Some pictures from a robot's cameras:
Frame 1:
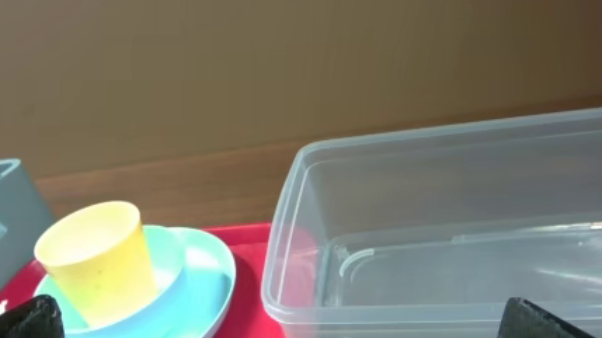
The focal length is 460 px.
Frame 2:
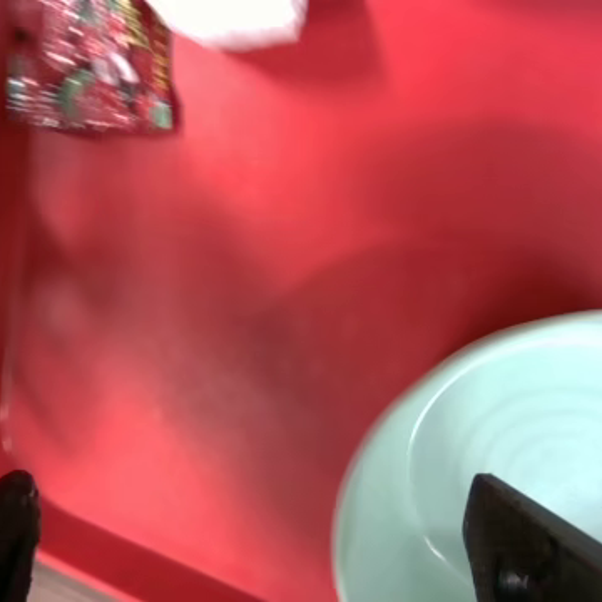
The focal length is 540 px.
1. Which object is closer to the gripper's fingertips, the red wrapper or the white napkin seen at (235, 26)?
The white napkin
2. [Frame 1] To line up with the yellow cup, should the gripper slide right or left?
Left
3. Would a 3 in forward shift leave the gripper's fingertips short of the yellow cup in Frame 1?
Yes
